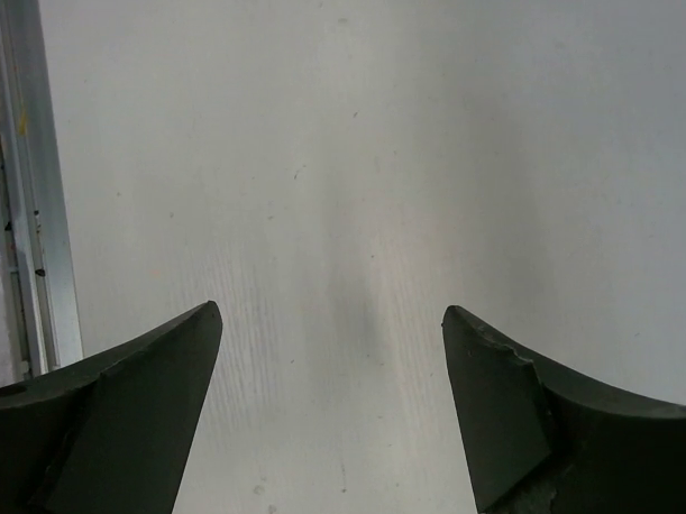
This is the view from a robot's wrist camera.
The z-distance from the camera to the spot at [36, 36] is 30.5 cm.
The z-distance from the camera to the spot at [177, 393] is 11.3 cm.
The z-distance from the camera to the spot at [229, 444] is 28.2 cm.
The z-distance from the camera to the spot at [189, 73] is 30.1 cm.
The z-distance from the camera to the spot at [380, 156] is 29.8 cm.
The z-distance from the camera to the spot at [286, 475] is 28.0 cm.
